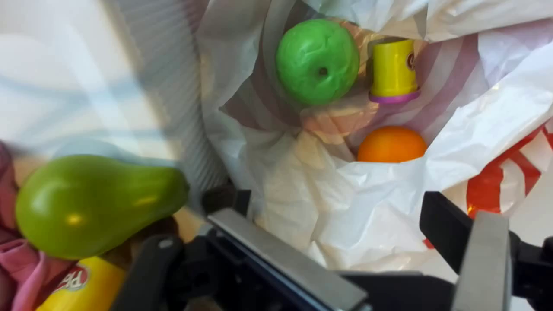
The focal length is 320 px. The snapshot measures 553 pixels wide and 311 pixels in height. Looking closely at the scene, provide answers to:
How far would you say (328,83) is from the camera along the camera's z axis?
28.0 cm

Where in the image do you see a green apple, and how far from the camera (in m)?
[317, 63], 0.273 m

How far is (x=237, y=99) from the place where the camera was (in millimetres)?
308

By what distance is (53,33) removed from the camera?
0.566ft

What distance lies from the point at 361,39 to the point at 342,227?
188 millimetres

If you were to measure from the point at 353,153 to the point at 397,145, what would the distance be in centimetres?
5.4

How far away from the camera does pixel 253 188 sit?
260mm

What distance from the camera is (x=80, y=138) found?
0.21 metres

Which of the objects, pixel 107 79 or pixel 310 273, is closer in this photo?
pixel 310 273

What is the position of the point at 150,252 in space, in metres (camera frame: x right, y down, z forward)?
(-0.039, 0.029, 0.096)

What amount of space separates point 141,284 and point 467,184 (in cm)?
25.1

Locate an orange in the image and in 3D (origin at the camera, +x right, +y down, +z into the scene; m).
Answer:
(391, 144), at (0.128, -0.014, 0.356)

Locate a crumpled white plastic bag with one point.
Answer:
(293,190)

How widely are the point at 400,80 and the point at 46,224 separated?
30.8cm

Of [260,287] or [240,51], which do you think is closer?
[260,287]

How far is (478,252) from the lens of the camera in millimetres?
98

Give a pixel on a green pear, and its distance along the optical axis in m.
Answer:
[94, 203], 0.184 m

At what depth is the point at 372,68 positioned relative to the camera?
33.5cm

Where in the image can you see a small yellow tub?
[392,69]

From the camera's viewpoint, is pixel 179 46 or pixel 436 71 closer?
pixel 179 46

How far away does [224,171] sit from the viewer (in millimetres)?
288

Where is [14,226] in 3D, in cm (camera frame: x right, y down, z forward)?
(-19.4, 5.1, 23.4)
